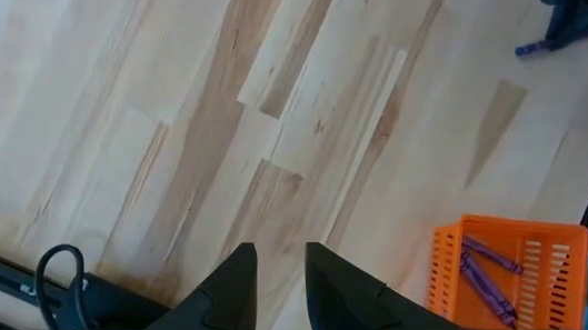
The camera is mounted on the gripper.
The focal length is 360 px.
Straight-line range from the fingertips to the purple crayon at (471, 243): 30.7 cm.
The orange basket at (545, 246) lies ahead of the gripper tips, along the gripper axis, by 19.5 cm.
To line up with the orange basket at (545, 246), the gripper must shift right.
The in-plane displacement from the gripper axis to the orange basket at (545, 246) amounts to 25.8 cm to the right and 9.6 cm down.
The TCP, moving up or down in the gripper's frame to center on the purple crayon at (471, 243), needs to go 10.2 cm down.
